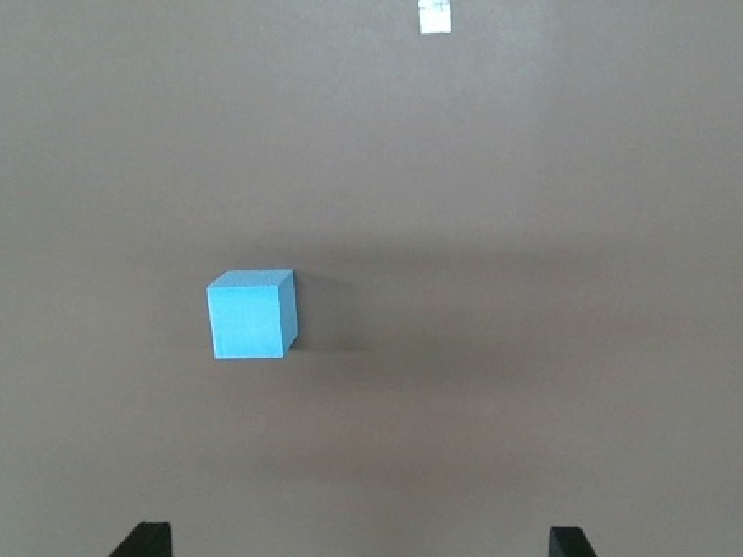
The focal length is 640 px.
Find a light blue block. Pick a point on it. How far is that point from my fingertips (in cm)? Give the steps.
Where the fingertips would meet: pixel (363, 538), depth: about 16.4 cm
Light blue block: pixel (251, 318), depth: about 52.0 cm
Ahead = object depth - fingertip depth = 52.0 - 16.4 = 35.6 cm
Right of the fingertips: about -11.4 cm
Down from the fingertips: about -4.5 cm
Distance = sqrt(ahead^2 + right^2 + down^2) = sqrt(35.6^2 + (-11.4)^2 + (-4.5)^2) = 37.7 cm
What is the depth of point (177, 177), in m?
0.553
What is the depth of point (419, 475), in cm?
62.6
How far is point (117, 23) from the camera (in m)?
0.519
